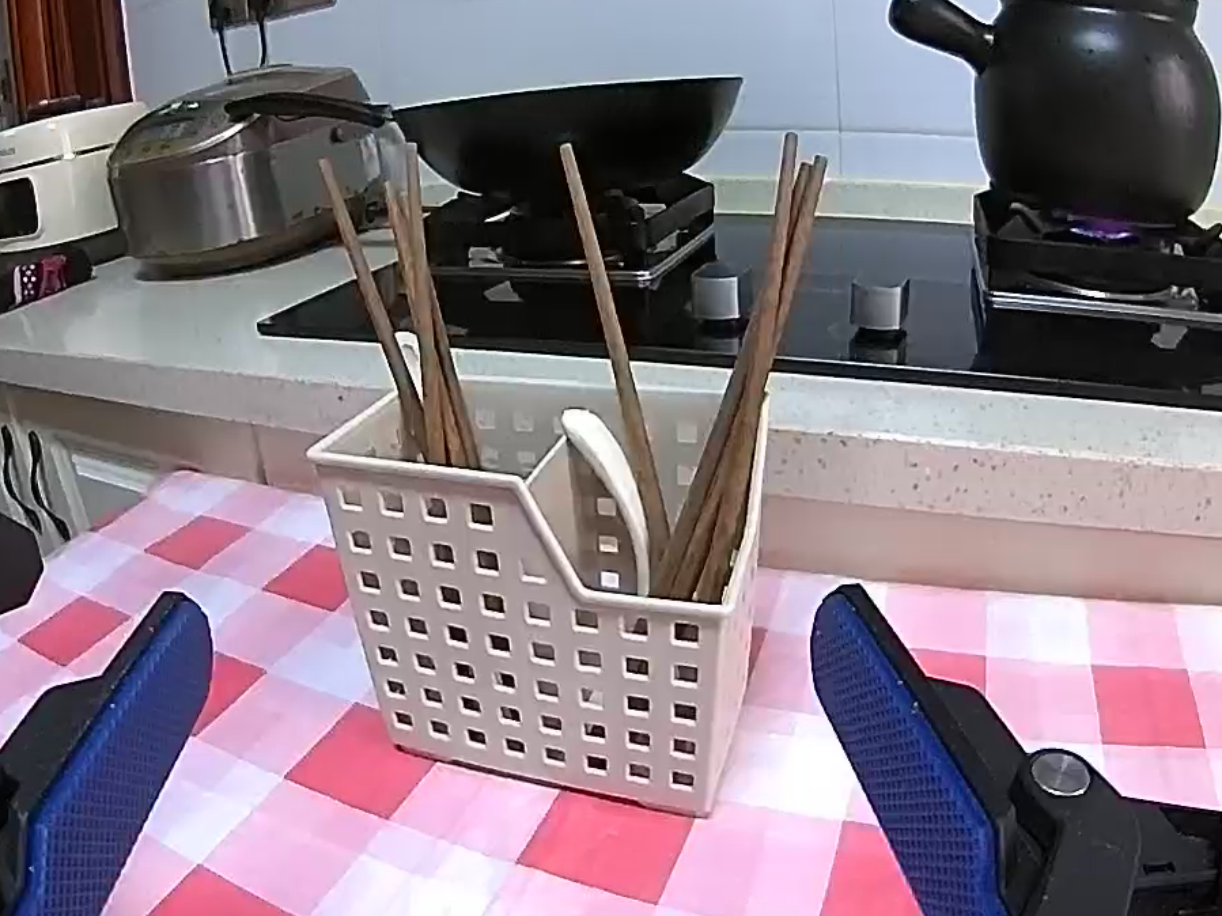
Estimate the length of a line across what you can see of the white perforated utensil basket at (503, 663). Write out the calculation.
Physical size ≈ 15.9 cm
Opposite edges: (497, 771), (555, 384)
Size in the image = sqrt((555 - 497)^2 + (771 - 384)^2) = 391 px
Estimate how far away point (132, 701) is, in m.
0.091
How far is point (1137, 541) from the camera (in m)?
0.333
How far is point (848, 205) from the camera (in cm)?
88.0
